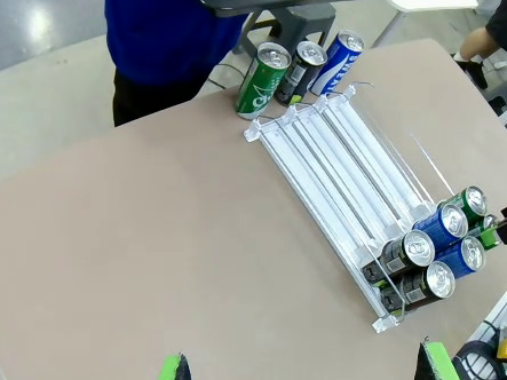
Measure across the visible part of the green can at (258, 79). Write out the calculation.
Physical size ≈ 4.8 cm
Edges: (247, 74), (276, 89)
Size in pixels = sqrt((276 - 247)^2 + (89 - 74)^2) = 33 px
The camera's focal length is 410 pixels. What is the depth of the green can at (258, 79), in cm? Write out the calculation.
Distance from the camera = focal length * physical size / size in pixels = 410 * 4.8 / 33 = 59.6 cm
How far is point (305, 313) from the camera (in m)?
0.586
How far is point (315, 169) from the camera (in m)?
0.669
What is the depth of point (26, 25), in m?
1.539
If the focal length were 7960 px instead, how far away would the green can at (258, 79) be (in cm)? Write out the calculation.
Distance from the camera = focal length * physical size / size in pixels = 7960 * 4.8 / 33 = 1157.8 cm
